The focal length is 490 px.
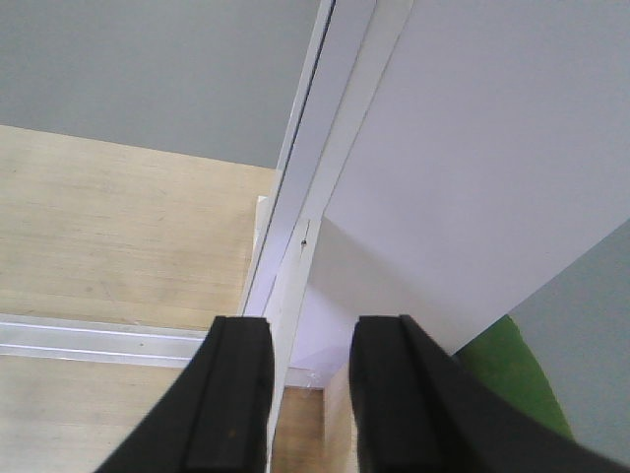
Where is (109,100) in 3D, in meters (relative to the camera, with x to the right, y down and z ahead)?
(-0.612, -0.360, 1.459)

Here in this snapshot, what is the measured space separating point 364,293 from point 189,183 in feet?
2.370

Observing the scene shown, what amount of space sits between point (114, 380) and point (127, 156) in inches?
24.16

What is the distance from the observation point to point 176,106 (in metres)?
1.509

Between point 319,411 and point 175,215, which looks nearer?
point 319,411

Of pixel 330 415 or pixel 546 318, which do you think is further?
pixel 546 318

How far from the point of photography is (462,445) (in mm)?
71

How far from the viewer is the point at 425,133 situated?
51.0 cm

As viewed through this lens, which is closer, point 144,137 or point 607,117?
point 607,117

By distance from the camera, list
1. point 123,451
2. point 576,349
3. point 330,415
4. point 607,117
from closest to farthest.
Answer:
1. point 123,451
2. point 607,117
3. point 330,415
4. point 576,349

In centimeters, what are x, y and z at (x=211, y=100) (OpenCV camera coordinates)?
(-33.2, -38.4, 155.0)

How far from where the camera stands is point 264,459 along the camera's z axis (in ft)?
0.315

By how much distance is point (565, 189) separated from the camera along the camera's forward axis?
575mm

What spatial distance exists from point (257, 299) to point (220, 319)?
0.676 metres

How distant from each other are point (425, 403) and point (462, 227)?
0.578 meters

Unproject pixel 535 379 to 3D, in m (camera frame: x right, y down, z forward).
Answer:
(0.506, 0.367, 1.149)

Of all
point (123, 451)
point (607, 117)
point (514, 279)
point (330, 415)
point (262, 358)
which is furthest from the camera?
point (330, 415)

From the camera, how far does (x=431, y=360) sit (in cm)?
9.5

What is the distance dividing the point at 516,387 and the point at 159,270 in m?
0.861

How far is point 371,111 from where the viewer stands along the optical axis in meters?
0.486

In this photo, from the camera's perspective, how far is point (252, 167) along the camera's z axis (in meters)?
1.419

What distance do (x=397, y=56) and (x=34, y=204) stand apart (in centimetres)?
105.1

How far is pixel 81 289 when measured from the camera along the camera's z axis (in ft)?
3.532
